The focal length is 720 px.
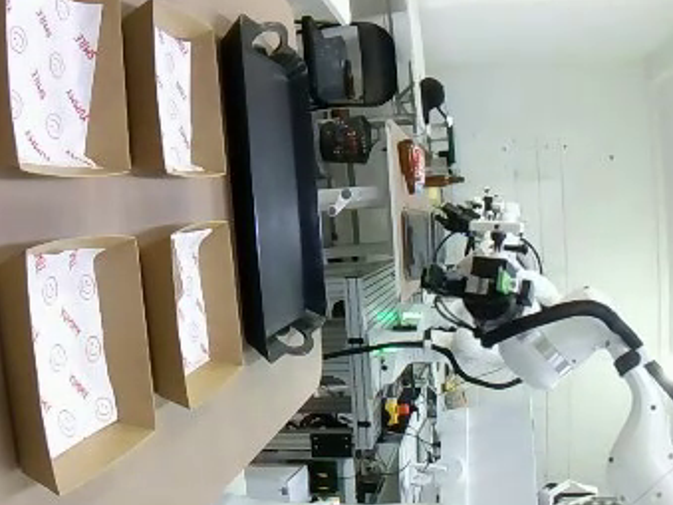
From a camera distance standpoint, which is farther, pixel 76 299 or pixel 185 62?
pixel 185 62

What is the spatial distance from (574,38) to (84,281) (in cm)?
432.6

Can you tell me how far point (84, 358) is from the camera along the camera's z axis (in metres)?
0.464

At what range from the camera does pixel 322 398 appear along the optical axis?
2557 millimetres

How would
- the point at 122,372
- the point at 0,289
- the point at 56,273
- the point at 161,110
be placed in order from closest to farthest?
the point at 0,289, the point at 56,273, the point at 122,372, the point at 161,110

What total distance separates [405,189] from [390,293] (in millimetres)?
414

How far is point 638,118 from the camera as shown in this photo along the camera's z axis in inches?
168.29

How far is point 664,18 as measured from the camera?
397.3cm

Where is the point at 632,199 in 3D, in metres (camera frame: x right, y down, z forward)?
(1.896, -0.371, 4.362)

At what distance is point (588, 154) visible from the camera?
438.0cm

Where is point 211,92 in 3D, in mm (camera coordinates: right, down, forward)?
(-121, -159, 691)

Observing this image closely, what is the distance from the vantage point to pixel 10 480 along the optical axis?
37.2 centimetres

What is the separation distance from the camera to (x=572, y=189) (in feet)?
14.527

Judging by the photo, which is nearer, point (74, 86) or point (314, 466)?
point (74, 86)

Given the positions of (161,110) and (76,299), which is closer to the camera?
(76,299)

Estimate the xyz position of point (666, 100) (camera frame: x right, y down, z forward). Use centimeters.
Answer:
(205.0, -98.6, 412.0)

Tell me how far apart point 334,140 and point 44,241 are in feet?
7.915

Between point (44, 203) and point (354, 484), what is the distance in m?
2.518

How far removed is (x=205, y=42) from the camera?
67.2cm

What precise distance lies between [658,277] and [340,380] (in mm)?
2814

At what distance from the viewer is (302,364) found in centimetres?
99.2

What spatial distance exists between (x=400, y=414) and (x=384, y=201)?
2.844ft

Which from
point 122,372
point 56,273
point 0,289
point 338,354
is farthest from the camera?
point 338,354
